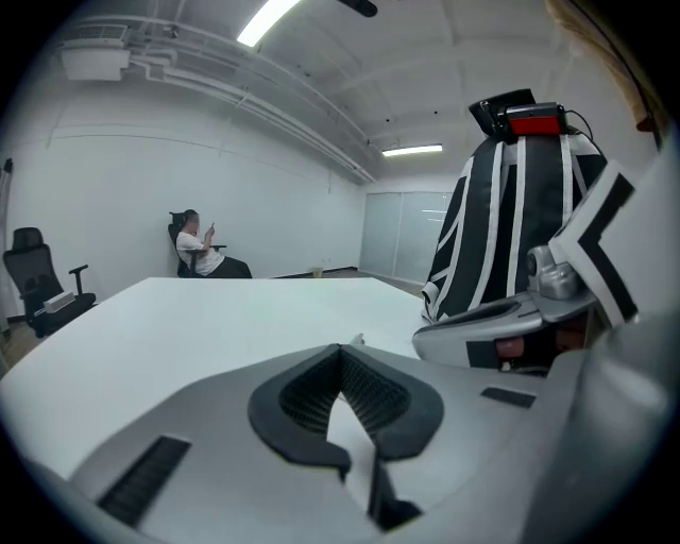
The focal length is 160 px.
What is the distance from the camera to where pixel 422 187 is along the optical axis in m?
3.610

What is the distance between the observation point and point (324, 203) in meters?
3.542

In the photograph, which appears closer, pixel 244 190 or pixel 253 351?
pixel 253 351

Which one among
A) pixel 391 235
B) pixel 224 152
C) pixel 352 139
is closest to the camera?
pixel 224 152

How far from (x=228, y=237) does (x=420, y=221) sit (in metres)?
4.122

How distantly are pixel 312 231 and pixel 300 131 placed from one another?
196.0cm

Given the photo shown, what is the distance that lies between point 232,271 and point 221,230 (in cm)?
76.5

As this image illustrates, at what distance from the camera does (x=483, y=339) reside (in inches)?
3.52

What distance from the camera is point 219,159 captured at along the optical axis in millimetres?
1673

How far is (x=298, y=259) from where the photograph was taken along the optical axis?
129.09 inches

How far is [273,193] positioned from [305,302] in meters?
2.745

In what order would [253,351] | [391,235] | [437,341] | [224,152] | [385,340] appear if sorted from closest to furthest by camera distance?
[437,341] → [253,351] → [385,340] → [224,152] → [391,235]

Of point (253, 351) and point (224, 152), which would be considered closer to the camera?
point (253, 351)

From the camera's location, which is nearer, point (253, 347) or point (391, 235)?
point (253, 347)

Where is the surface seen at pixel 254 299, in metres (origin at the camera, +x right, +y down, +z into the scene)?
(-0.228, 0.078, 0.394)

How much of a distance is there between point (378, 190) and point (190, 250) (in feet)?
14.830

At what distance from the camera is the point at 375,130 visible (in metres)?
2.998

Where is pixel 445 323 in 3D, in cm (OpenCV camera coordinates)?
(8.7, 4.4, 11.5)

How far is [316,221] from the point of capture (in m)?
3.444

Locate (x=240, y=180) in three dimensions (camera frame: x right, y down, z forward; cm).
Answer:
(-150.7, -136.7, 201.8)

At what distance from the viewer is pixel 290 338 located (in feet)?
0.897

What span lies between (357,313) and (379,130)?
14.077 ft

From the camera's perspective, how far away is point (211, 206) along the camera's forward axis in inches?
70.57
